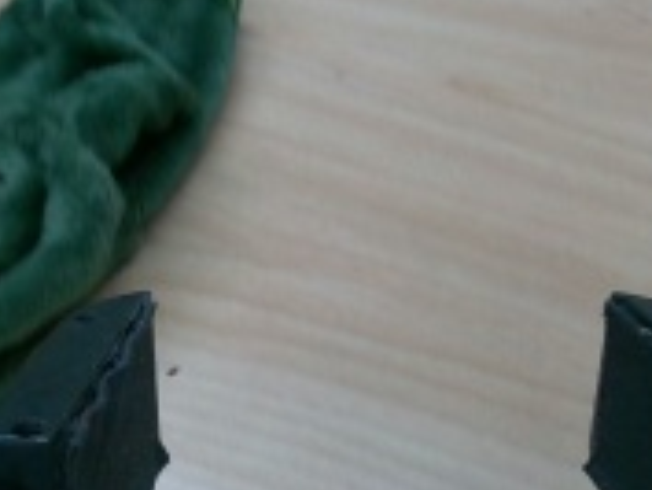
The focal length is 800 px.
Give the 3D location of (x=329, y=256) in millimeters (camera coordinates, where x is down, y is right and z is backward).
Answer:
(3, 1, -216)

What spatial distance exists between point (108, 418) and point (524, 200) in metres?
0.17

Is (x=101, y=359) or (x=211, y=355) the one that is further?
(x=211, y=355)

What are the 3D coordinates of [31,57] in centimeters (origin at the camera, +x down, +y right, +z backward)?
(-6.4, -10.0, -27.4)

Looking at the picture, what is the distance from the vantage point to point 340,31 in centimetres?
28.6

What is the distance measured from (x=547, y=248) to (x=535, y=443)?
5.8 centimetres

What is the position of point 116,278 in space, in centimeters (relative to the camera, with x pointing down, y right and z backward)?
(0.9, -5.7, -21.5)

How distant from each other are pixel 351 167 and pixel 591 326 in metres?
0.08

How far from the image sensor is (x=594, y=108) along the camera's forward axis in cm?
25.0

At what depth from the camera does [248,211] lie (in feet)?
0.75

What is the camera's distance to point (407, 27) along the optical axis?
0.932 feet

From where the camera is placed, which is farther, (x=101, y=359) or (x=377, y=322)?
(x=377, y=322)

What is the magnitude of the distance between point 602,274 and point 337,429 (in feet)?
0.26

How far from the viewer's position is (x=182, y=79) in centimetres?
22.6

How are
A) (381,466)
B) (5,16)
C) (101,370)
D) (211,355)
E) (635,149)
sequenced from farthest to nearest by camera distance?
(5,16) > (635,149) > (211,355) > (381,466) > (101,370)

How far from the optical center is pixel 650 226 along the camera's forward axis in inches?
8.52

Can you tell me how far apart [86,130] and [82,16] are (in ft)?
0.25

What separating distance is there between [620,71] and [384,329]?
12.6 cm

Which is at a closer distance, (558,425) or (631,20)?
(558,425)

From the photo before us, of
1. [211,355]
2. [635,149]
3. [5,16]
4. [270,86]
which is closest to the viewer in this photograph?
[211,355]

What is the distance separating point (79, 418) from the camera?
72 millimetres

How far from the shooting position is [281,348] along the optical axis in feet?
0.65

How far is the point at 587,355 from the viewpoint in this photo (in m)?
0.19
